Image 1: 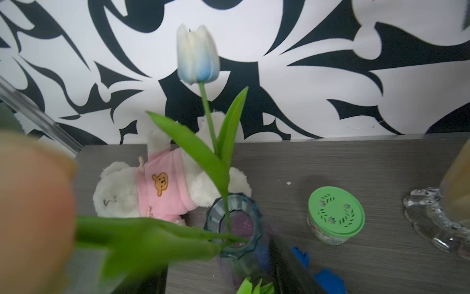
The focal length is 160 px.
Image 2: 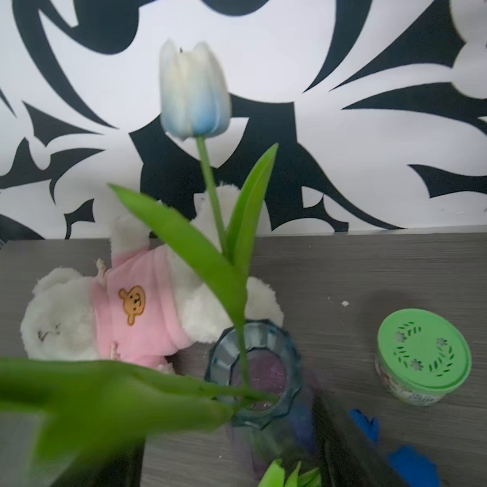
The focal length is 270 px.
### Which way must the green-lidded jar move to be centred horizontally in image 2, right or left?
left

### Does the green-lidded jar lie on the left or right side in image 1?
right

